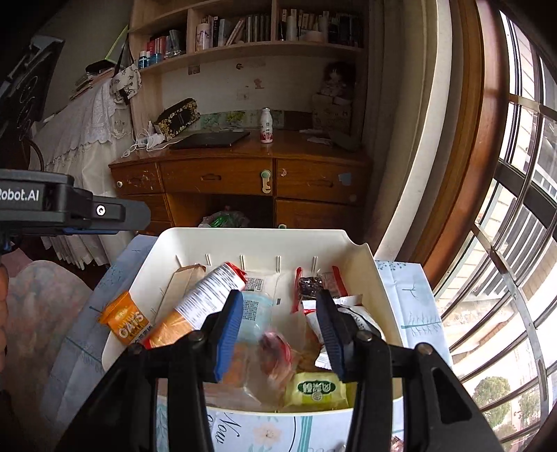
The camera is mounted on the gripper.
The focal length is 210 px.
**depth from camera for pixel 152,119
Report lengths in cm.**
98.3 cm

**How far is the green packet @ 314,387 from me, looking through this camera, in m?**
0.175 m

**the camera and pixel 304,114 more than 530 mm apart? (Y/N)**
Y

